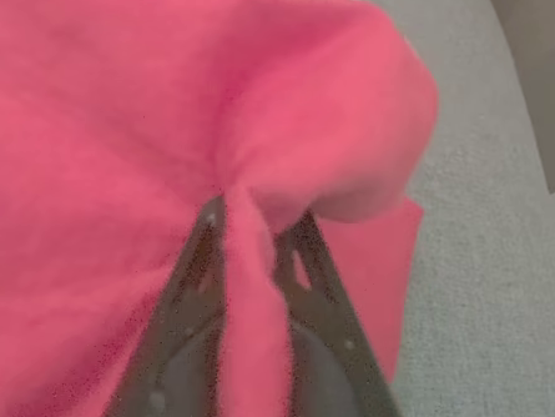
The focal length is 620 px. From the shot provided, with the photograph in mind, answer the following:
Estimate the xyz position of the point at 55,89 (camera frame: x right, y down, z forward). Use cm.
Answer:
(-6.2, -3.3, 16.7)

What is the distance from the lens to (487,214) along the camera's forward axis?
289 millimetres

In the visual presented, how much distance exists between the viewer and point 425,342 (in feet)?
0.795

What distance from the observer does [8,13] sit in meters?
0.169

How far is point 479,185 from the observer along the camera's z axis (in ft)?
0.977

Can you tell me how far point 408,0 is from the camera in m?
0.342

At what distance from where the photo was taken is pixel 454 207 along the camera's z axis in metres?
0.283

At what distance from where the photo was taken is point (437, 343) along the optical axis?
243 millimetres

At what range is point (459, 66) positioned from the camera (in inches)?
13.30

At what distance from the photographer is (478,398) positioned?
9.24 inches
